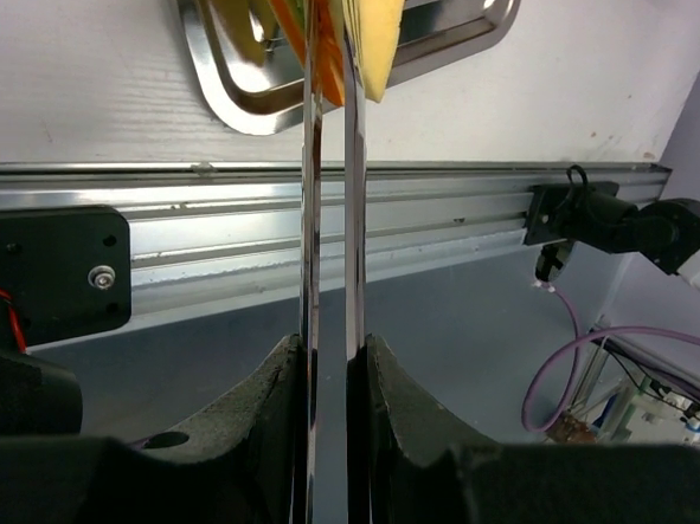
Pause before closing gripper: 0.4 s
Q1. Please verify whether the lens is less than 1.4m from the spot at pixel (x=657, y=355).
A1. Yes

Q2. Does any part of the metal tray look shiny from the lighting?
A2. Yes, the tray shows bright reflections from the light.

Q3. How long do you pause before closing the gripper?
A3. 0.4 s

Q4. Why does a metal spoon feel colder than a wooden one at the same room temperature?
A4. Metal conducts heat away from your skin faster than wood does.

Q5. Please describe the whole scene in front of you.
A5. My two long, shiny fingers reach toward a metal tray with yellow and orange pieces at their tips. The tray is on a pale table with a silver metal rail along its edge. Black mounted equipment is at both sides, and a purple cable hangs on the right.

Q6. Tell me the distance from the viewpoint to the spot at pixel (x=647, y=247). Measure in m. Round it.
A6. The z-distance from the camera to the spot at pixel (x=647, y=247) is 0.47m.

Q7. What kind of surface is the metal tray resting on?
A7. The tray rests on a pale, whitish tabletop.

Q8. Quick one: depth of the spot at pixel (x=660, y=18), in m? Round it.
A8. Seen from the camera, the spot at pixel (x=660, y=18) lies at a depth of 0.51m.

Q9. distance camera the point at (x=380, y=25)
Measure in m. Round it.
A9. The camera sees the point at (x=380, y=25) at a depth of 0.19m.

